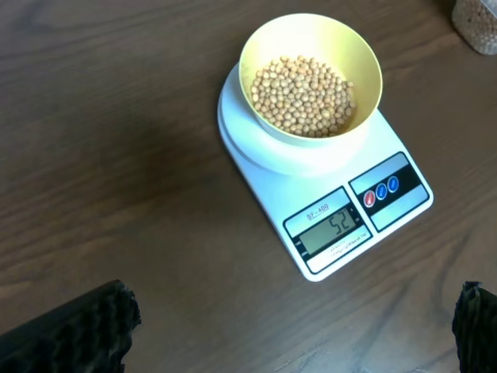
To point directly at the pale yellow bowl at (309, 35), which way does the arm need to shift in the wrist camera view, upward or downward?
Up.

Give the depth of the display relative to the camera. No need to be exact. Say it as you would aloud.
Thirty-one centimetres.

How far forward is the pale yellow bowl, measured from the fingertips along where the gripper points? No need to be exact. Say it as you would aloud.
Twenty-six centimetres.

side-to-side offset of the white scale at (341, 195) from fingertips
No need to be exact. Say it as you would aloud.
Right: four centimetres.

Would the gripper still be short of the white scale after advancing 30 centimetres in the direction it points? Answer yes or no.
No.

Left of the end effector or right of it, where's the display?
Right.

Please report the left/right offset of the pale yellow bowl from the gripper. No need to be exact. Say it as you would aloud.
Right: one centimetre.

